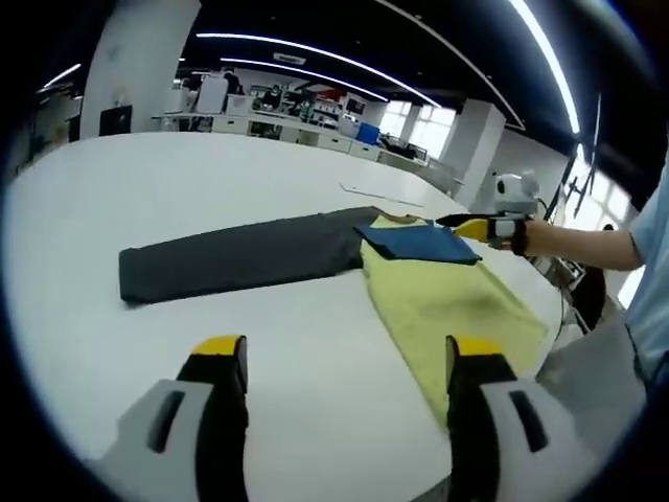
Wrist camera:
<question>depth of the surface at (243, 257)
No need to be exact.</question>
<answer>It's about 23 cm away.</answer>
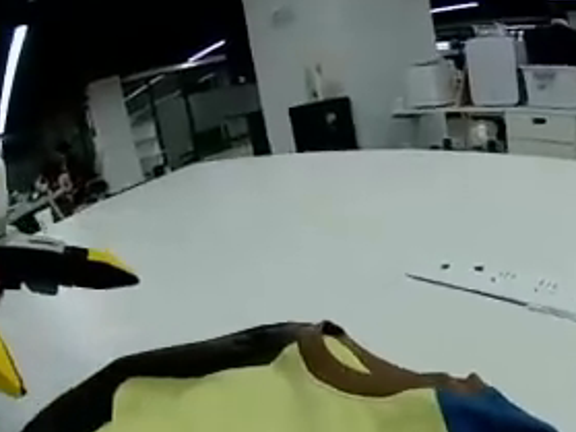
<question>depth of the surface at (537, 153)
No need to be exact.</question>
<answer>It's about 186 cm away.</answer>
